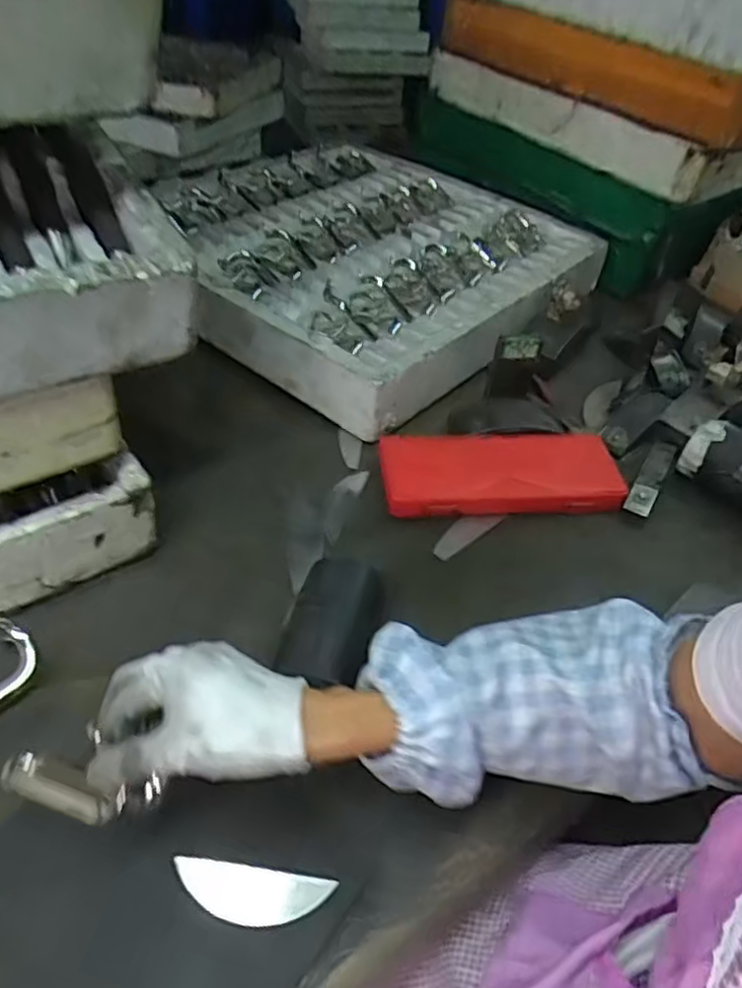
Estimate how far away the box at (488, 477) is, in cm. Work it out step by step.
Endpoints: (381, 479), (622, 476)
True size ≈ 25.8 cm
Size in the image = √((622 − 381)² + (479 − 476)²) = 241 px
Focal length ≈ 670 px
Depth = focal length × true size / size in the image = 670 × 25.8 / 241 = 71.7 cm
